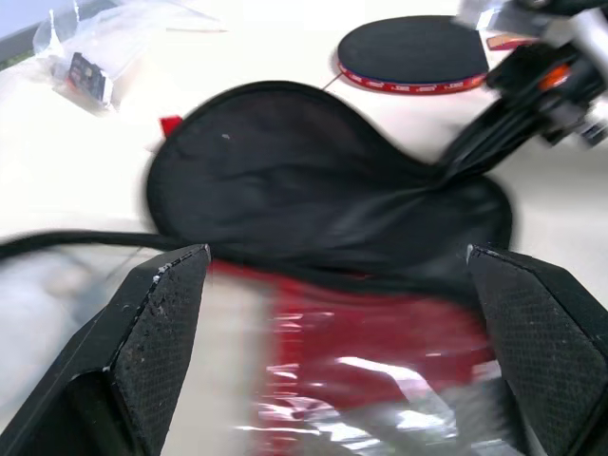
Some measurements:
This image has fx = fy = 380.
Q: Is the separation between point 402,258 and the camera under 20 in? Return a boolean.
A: True
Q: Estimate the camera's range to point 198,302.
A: 92 mm.
